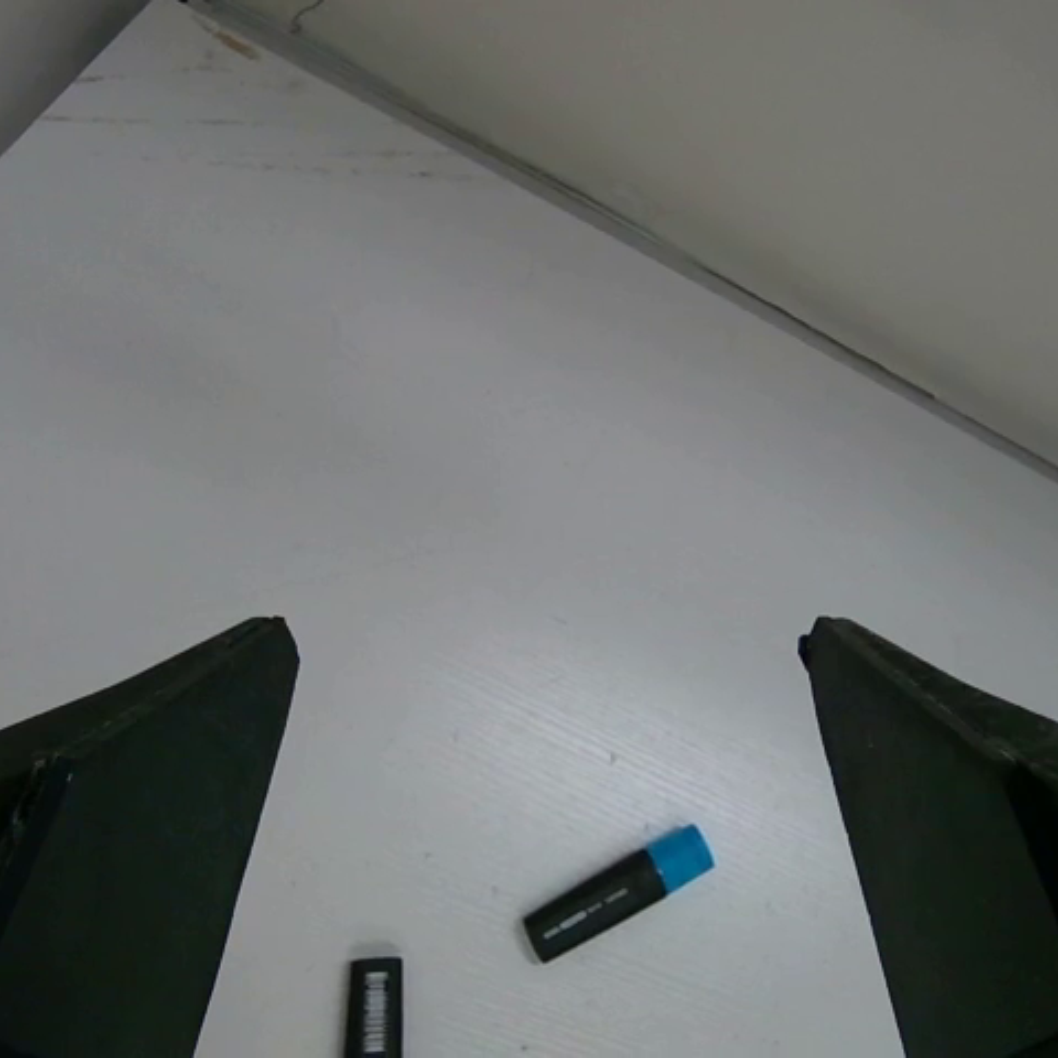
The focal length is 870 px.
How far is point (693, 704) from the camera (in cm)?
50.4
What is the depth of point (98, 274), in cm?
47.9
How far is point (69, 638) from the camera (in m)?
0.414
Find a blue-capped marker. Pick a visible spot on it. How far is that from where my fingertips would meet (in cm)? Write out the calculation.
Where the fingertips would meet: at (549, 635), depth ≈ 14.9 cm
Blue-capped marker: at (677, 858), depth ≈ 45.4 cm
Forward = object depth − fingertip depth = 45.4 − 14.9 = 30.5 cm
Right of the fingertips ≈ 5.5 cm
Down from the fingertips ≈ 15.1 cm
Distance = √(forward² + right² + down²) = √(30.5² + 5.5² + 15.1²) = 34.5 cm
